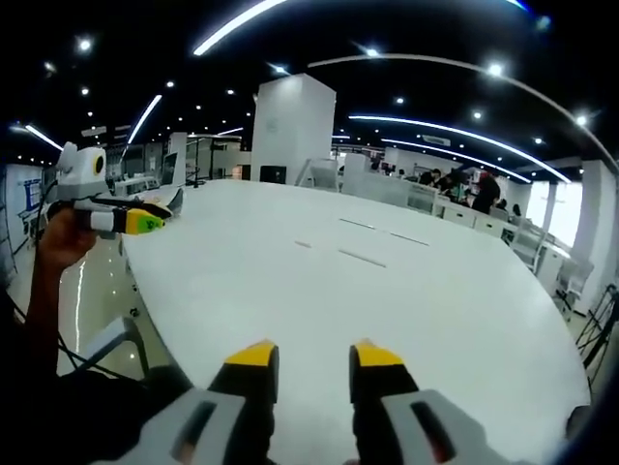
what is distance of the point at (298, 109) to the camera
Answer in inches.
99.5 inches
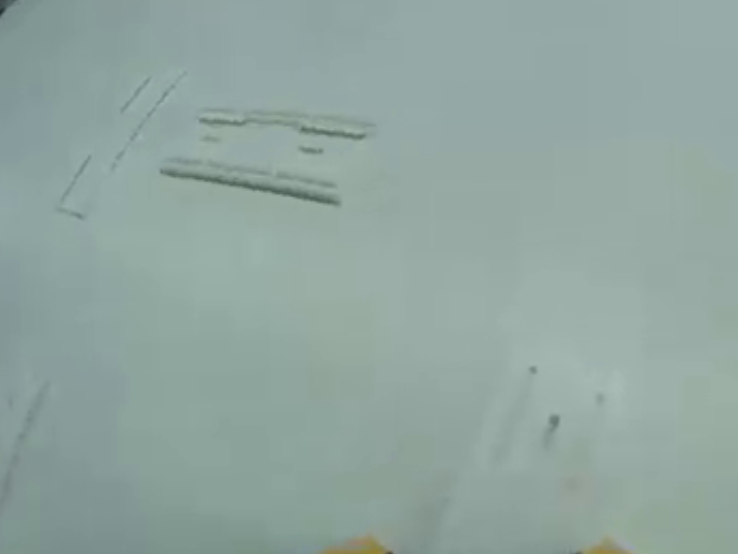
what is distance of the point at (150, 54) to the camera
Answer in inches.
11.2 inches
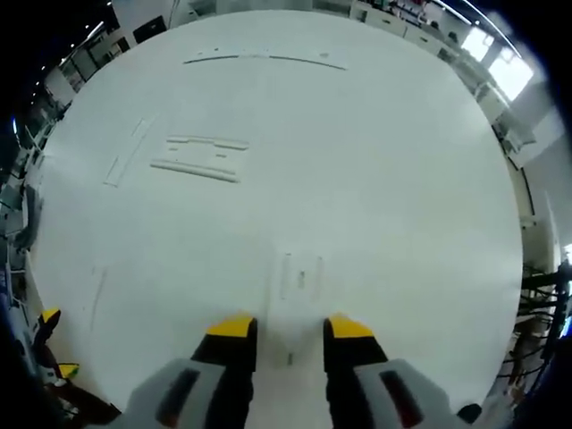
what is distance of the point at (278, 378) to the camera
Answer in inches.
4.4 inches
